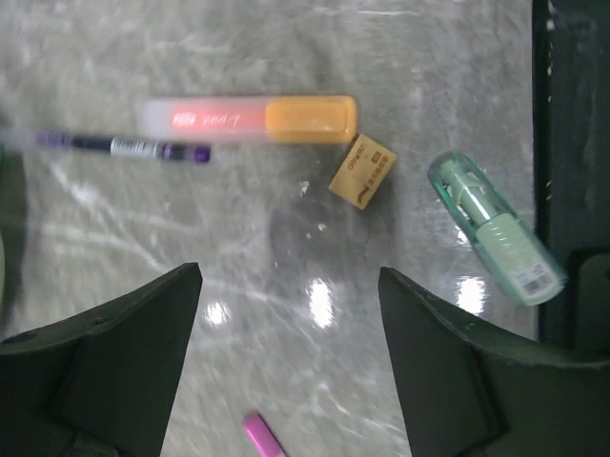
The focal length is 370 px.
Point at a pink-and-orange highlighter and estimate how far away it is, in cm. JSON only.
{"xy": [249, 120], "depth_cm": 19.3}
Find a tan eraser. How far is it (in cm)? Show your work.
Pixel: (362, 168)
Endpoints: (344, 199), (379, 144)
Size in pixels = sqrt((379 - 344)**2 + (199 - 144)**2) = 65 px
Physical size ~ 3.2 cm
Depth = focal length * physical size / size in pixels = 370 * 3.2 / 65 = 18.2 cm
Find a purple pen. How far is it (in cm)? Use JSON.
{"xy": [124, 148], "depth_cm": 21.8}
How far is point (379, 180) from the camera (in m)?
0.19
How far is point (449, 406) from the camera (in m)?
0.08
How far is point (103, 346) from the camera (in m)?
0.08
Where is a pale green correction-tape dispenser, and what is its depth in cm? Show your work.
Pixel: (491, 228)
Endpoints: (437, 159), (549, 299)
Size in pixels = sqrt((549 - 437)**2 + (299 - 159)**2) = 179 px
Physical size ~ 8.8 cm
Depth = focal length * physical size / size in pixels = 370 * 8.8 / 179 = 18.2 cm
